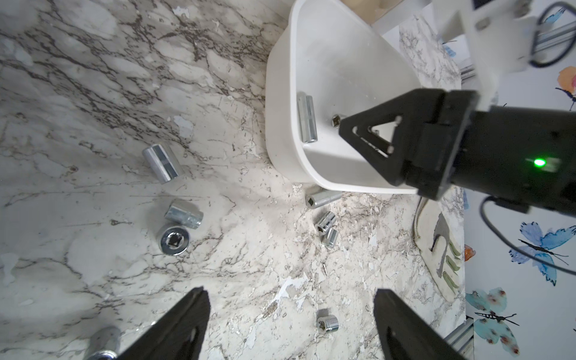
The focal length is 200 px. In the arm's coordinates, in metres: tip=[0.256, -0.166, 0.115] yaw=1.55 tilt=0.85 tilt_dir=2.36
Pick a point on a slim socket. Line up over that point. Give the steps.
Slim socket: pixel (324, 198)
Spot straight below the gripper: (217, 256)
Error right in the picture ≈ 0.117 m
Error up in the picture ≈ 0.048 m
Picture right, in the arm's axes = (cos(yaw), sin(yaw)) = (cos(1.55), sin(1.55)) = (0.021, 1.000)
Picture up, in the arm's axes = (-sin(yaw), cos(yaw)) = (-1.000, 0.021)
Move = error right * picture right + error up * picture up = 0.117 * (0.021, 1.000) + 0.048 * (-1.000, 0.021) = (-0.046, 0.118) m
Target = tip + move = (0.256, -0.166) + (-0.046, 0.118) = (0.210, -0.048) m
Length of the move = sqrt((-0.046)^2 + 0.118^2) = 0.127 m
Lined up before moving (within 0.02 m)? 0.127 >= 0.02, so no
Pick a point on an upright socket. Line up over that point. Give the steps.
Upright socket: pixel (173, 240)
Spot straight below the gripper: (217, 256)
Error right in the picture ≈ -0.037 m
Error up in the picture ≈ 0.017 m
Picture right, in the arm's axes = (cos(yaw), sin(yaw)) = (cos(1.55), sin(1.55)) = (0.021, 1.000)
Picture up, in the arm's axes = (-sin(yaw), cos(yaw)) = (-1.000, 0.021)
Move = error right * picture right + error up * picture up = -0.037 * (0.021, 1.000) + 0.017 * (-1.000, 0.021) = (-0.018, -0.037) m
Target = tip + move = (0.256, -0.166) + (-0.018, -0.037) = (0.238, -0.203) m
Length of the move = sqrt((-0.018)^2 + (-0.037)^2) = 0.041 m
Lined up before moving (within 0.02 m)? 0.041 >= 0.02, so no
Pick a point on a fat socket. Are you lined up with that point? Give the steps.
Fat socket: pixel (163, 163)
Spot straight below the gripper: (217, 256)
Error right in the picture ≈ -0.046 m
Error up in the picture ≈ 0.069 m
Picture right, in the arm's axes = (cos(yaw), sin(yaw)) = (cos(1.55), sin(1.55)) = (0.021, 1.000)
Picture up, in the arm's axes = (-sin(yaw), cos(yaw)) = (-1.000, 0.021)
Move = error right * picture right + error up * picture up = -0.046 * (0.021, 1.000) + 0.069 * (-1.000, 0.021) = (-0.070, -0.045) m
Target = tip + move = (0.256, -0.166) + (-0.070, -0.045) = (0.186, -0.211) m
Length of the move = sqrt((-0.070)^2 + (-0.045)^2) = 0.083 m
Lined up (within 0.02 m)? 0.083 >= 0.02, so no
